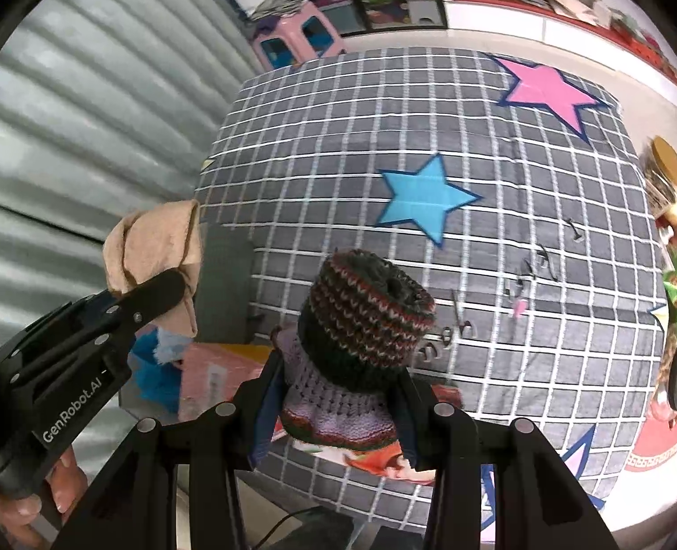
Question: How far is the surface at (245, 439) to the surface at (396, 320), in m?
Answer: 0.056 m

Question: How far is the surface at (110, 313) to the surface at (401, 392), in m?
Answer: 0.124 m

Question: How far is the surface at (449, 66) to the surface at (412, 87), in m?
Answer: 0.087 m

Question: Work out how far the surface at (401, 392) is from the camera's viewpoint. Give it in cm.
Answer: 8.6 cm

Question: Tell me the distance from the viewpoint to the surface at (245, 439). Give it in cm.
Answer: 6.4 cm

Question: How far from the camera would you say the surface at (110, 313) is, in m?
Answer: 0.089 m

